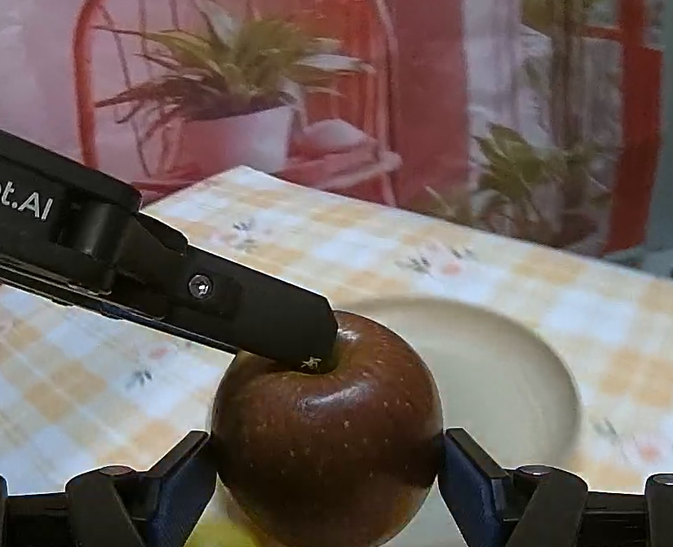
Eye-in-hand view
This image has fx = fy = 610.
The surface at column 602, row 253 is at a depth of 1035 millimetres.
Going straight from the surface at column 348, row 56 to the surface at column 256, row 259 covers 369 millimetres.
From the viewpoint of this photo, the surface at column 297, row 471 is 123 millimetres away.
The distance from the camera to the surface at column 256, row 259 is 528 millimetres.
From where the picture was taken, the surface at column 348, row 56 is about 764 millimetres away.
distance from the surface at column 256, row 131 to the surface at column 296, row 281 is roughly 349 millimetres
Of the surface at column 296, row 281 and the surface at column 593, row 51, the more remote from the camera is the surface at column 593, row 51.
